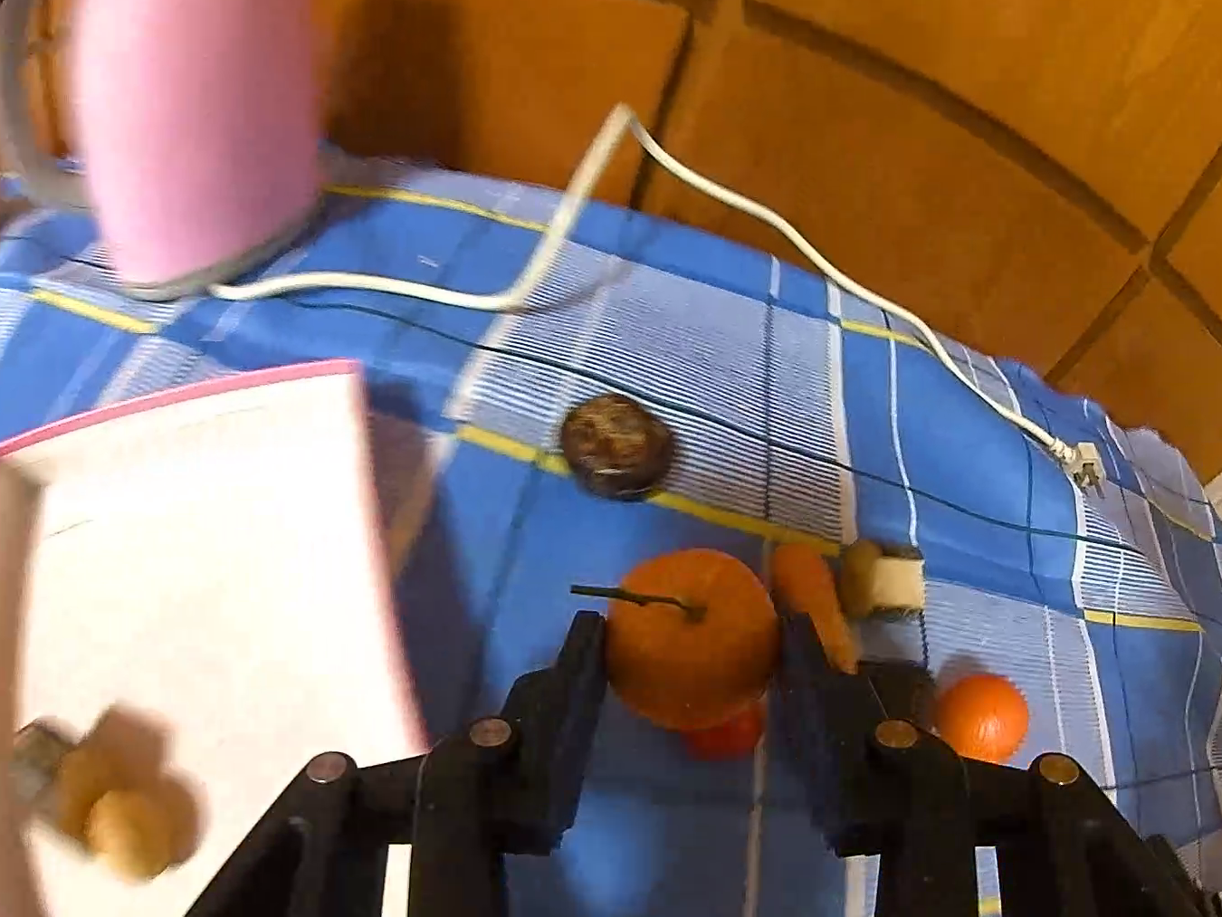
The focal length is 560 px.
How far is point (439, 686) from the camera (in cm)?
14.8
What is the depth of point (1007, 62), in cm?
23.5
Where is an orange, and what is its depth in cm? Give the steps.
Pixel: (686, 672)
Opposite edges: (606, 639), (778, 639)
Span in pixels = 778 − 606 = 172 px
Physical span ≈ 3.5 cm
Depth = focal length × physical span / span in pixels = 560 × 3.5 / 172 = 11.4 cm
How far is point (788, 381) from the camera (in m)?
0.290
